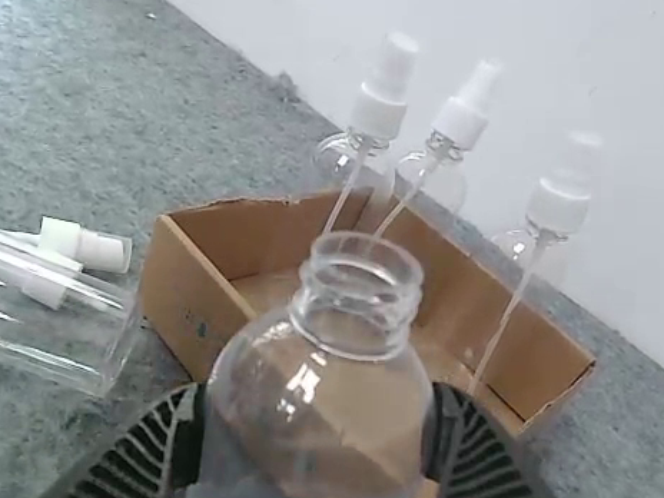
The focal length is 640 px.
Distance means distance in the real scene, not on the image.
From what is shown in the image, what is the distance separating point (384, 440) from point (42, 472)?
0.512 feet

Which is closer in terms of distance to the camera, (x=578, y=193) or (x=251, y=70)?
(x=578, y=193)

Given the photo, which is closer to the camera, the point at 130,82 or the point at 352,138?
the point at 352,138

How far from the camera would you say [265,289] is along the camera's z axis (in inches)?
13.56

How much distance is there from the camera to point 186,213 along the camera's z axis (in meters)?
0.281

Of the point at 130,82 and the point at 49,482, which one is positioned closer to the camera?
the point at 49,482

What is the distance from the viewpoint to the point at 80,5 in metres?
0.575

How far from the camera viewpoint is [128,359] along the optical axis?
0.895 ft

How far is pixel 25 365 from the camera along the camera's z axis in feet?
0.820

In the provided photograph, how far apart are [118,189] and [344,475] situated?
0.966 feet

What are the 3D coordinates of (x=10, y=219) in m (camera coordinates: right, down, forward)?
(-0.159, -0.015, 0.316)

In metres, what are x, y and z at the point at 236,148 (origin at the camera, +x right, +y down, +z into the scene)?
(-0.070, -0.074, 0.471)

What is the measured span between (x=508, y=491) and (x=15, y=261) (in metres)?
0.239

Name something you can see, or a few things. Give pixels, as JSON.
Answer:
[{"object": "upright clear bottle", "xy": [338, 354]}]

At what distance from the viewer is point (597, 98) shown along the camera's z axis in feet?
1.462

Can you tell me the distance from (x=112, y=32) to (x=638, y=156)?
1.395 ft

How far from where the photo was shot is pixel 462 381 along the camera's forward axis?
0.343m

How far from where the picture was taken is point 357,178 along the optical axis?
291 millimetres
